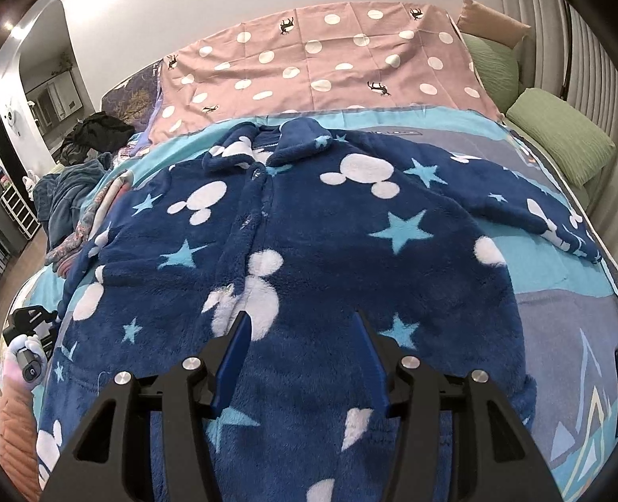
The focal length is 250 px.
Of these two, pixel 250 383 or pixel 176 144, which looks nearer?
pixel 250 383

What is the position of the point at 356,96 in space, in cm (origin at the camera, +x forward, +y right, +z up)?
(66.6, 15.6, 49.5)

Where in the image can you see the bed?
(564, 325)

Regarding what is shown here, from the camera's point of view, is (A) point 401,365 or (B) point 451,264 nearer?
(A) point 401,365

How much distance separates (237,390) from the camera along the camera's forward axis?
0.128 m

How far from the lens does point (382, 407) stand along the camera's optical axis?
0.060 meters

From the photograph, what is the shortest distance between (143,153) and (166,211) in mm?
677

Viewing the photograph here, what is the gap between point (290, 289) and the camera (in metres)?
0.175

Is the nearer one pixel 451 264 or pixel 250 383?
pixel 250 383

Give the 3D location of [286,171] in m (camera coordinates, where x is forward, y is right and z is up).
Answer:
(0.287, -0.027, 0.096)

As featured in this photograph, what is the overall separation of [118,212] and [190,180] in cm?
13.8

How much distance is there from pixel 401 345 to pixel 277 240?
0.131 m

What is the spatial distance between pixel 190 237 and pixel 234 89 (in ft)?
2.786

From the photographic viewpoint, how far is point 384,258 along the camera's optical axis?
0.599 ft

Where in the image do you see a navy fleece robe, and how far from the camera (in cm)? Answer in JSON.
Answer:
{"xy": [325, 250], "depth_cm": 19.8}

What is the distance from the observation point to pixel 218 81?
0.826 meters

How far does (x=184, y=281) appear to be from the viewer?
0.194 meters

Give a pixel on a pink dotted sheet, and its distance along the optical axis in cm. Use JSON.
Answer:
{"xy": [325, 63], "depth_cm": 75.6}

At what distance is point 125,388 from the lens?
0.051 m

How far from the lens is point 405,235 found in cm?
19.5
